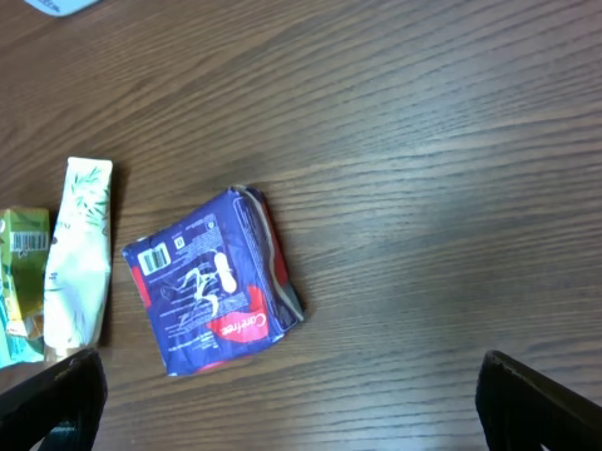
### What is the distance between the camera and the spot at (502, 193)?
Approximately 0.304m

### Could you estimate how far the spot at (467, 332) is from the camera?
Approximately 0.320m

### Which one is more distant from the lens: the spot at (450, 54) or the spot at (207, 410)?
The spot at (207, 410)

